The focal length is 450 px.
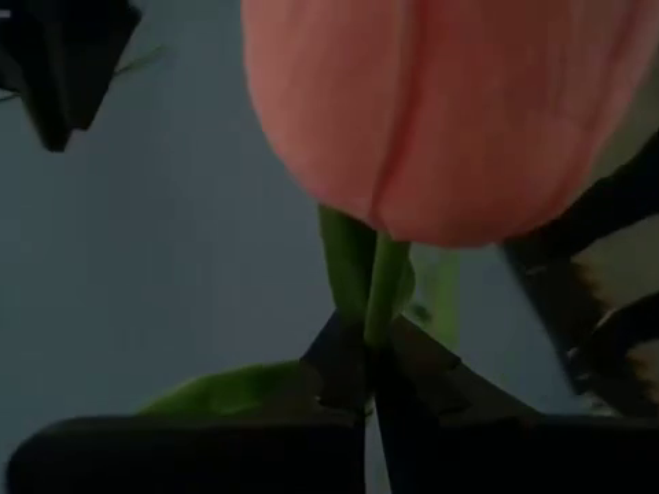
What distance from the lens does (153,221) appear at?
0.484 metres

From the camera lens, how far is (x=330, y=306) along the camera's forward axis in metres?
0.458

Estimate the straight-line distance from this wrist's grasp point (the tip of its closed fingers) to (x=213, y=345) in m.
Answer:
0.354

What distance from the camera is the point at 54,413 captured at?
0.396m

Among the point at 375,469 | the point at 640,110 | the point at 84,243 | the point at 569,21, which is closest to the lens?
the point at 569,21

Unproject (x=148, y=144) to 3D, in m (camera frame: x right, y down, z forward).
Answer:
(-0.213, -0.121, 0.525)

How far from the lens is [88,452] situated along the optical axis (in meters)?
0.035

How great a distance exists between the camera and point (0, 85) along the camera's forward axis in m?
0.324

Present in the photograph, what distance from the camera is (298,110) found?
0.071 m

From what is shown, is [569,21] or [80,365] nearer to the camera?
[569,21]

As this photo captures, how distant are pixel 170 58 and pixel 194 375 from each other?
414 mm

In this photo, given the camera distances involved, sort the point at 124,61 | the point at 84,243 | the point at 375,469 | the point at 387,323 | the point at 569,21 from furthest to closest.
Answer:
the point at 124,61 > the point at 84,243 > the point at 375,469 > the point at 387,323 > the point at 569,21

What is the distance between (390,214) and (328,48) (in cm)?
2.8

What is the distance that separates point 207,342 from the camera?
17.05 inches

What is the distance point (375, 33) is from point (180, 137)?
0.516 metres

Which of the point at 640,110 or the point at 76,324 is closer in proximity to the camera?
the point at 76,324

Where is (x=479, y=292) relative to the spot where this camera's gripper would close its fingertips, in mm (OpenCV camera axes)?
(150, 29, 364)

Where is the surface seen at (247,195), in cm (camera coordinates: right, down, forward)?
(-9.3, -5.8, 50.6)

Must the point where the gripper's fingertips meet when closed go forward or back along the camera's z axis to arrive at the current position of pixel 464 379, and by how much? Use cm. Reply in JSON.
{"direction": "back", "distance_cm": 4.1}

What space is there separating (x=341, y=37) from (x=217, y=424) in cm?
5.3

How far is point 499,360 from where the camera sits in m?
0.444

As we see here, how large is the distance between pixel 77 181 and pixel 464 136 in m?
0.530

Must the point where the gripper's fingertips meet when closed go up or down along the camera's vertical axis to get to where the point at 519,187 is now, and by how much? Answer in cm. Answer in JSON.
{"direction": "up", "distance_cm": 3.0}

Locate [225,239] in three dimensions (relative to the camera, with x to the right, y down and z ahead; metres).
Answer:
(-0.112, -0.008, 0.481)

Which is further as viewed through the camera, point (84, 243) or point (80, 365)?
point (84, 243)

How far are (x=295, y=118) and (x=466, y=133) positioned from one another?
0.027 m

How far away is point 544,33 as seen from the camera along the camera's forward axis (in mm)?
61
